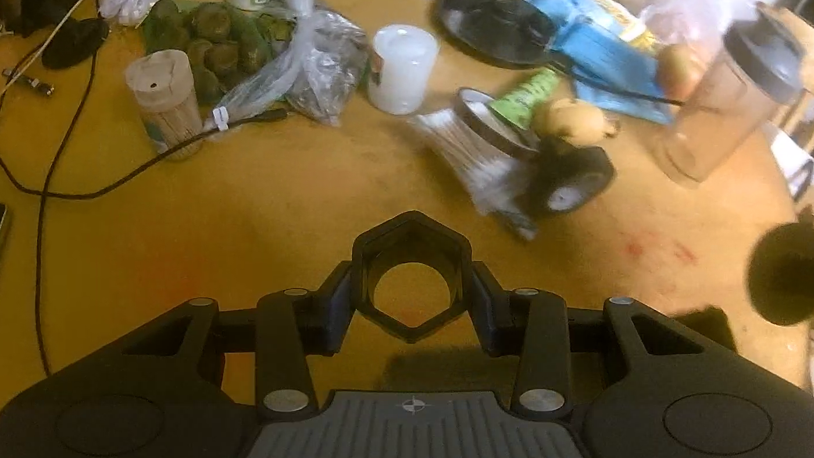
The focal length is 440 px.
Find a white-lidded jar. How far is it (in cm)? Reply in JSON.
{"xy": [404, 52], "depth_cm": 32.1}
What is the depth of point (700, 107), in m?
0.333
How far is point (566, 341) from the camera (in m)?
0.078
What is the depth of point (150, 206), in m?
0.270
